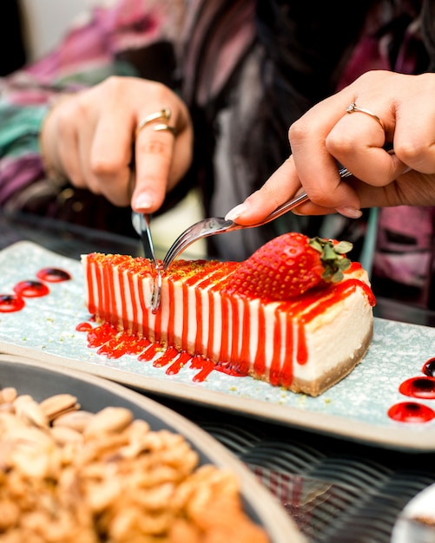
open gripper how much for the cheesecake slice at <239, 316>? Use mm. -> 49
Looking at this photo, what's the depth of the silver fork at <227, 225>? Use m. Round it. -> 0.43
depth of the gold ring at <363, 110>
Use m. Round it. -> 0.40
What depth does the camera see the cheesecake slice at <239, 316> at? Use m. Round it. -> 0.42
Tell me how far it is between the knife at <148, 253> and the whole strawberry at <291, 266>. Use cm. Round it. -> 11
